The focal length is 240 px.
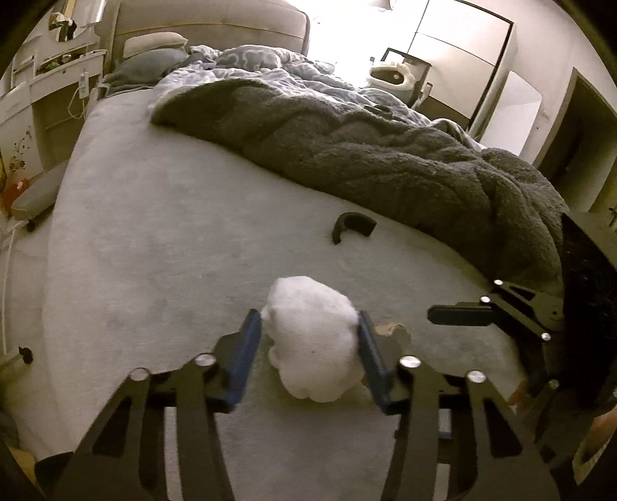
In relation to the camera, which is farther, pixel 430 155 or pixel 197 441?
pixel 430 155

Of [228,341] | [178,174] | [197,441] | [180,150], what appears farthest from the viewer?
[180,150]

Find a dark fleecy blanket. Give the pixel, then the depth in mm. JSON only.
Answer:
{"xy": [385, 153], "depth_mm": 261}

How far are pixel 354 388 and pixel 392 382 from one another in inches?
3.18

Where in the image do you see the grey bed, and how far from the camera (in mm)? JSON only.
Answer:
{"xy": [162, 246], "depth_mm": 173}

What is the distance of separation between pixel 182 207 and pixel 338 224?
0.507 feet

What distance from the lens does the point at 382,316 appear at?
180mm

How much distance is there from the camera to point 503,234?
0.205 m

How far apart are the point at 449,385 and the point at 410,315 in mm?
129

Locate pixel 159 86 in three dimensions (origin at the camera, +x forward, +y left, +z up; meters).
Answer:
(0.410, 0.385, 0.444)

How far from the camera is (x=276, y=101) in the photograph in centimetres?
25.9

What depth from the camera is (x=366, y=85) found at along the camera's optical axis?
4.454 ft

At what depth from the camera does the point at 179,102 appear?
284 millimetres

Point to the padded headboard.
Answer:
(208,27)

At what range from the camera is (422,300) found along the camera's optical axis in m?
0.200

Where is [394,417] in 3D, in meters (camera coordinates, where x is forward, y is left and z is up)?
(0.123, -0.059, -0.110)

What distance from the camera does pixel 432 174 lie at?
0.231 metres

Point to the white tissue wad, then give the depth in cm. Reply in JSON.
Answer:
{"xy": [314, 339], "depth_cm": 9.6}

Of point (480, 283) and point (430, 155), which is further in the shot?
point (430, 155)

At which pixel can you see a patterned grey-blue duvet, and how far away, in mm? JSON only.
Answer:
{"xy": [269, 62], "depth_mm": 972}

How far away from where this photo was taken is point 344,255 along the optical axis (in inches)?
8.48

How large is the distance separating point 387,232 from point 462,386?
0.687ft
